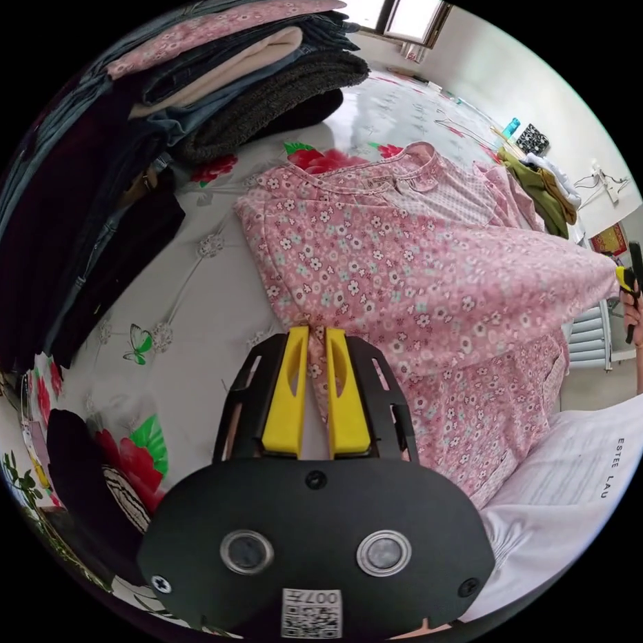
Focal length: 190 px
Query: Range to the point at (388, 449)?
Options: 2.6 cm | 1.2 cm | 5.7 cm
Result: 5.7 cm
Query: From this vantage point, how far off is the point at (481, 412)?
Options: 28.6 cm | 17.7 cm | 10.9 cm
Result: 17.7 cm
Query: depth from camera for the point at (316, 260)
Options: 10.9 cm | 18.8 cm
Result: 18.8 cm
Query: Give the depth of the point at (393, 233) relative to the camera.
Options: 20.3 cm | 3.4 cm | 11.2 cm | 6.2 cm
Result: 20.3 cm
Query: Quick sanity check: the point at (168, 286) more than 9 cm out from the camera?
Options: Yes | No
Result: Yes
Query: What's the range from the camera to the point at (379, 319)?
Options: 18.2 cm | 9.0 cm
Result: 18.2 cm
